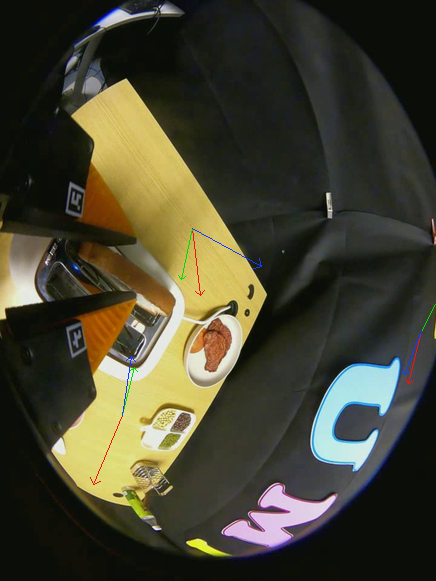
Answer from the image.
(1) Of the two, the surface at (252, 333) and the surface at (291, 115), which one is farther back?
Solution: The surface at (252, 333).
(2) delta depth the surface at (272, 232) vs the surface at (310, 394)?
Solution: 13 in.
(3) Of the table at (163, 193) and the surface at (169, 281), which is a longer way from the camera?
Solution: The table at (163, 193).
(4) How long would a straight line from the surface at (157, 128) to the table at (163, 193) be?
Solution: 6 in.
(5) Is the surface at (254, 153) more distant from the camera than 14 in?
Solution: Yes.
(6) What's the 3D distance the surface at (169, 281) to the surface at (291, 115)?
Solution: 23 in.
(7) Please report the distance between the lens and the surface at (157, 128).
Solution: 11 in.
